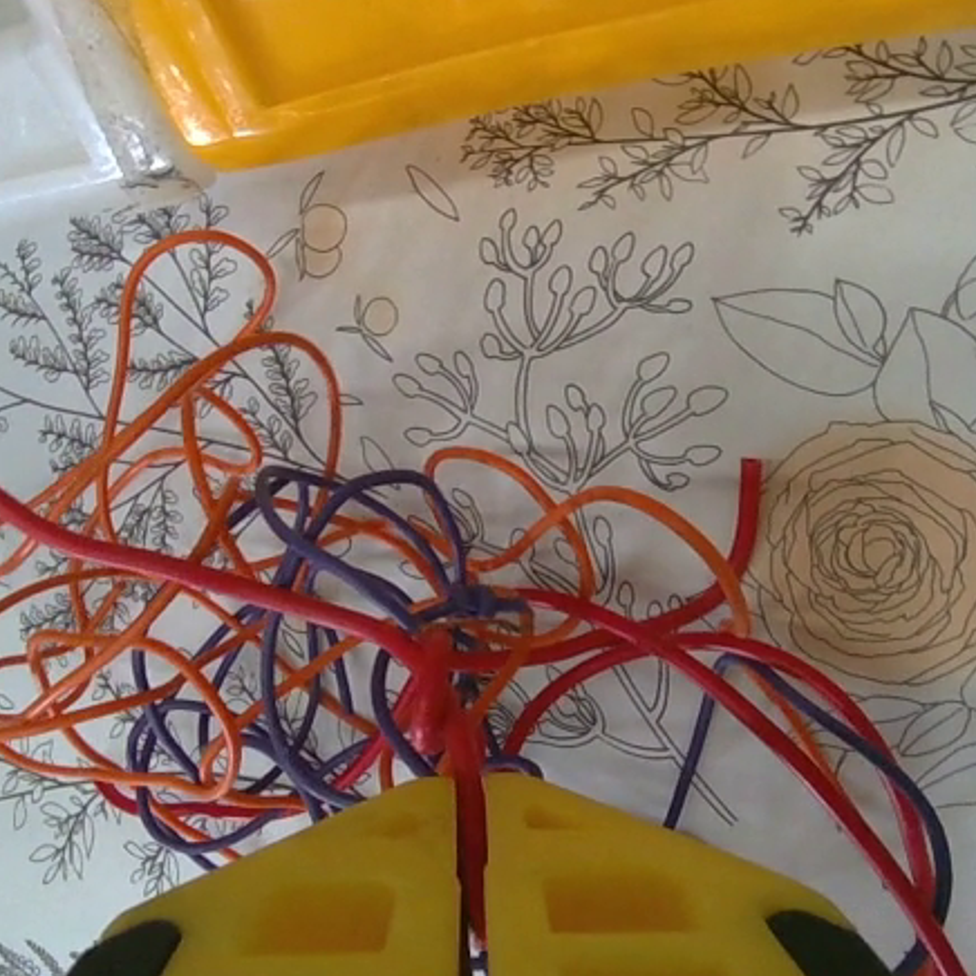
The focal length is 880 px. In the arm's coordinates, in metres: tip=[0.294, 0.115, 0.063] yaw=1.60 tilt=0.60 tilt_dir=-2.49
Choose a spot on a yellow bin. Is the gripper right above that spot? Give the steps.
Yellow bin: pixel (285, 54)
Going straight down, the gripper lands at: (584, 714)
Gap right in the image ≈ -0.027 m
Gap up in the image ≈ 0.094 m
Image right, in the arm's axes = (cos(yaw), sin(yaw)) = (cos(1.60), sin(1.60)) = (-0.029, 1.000)
Image up, in the arm's axes = (-sin(yaw), cos(yaw)) = (-1.000, -0.029)
Move = gap right * image right + gap up * image up = -0.027 * (-0.029, 1.000) + 0.094 * (-1.000, -0.029) = (-0.093, -0.030) m
Goal = tip + move = (0.294, 0.115) + (-0.093, -0.030) = (0.201, 0.085) m
Length of the move = sqrt((-0.093)^2 + (-0.030)^2) = 0.098 m
Lined up (within 0.02 m)? 0.098 >= 0.02, so no
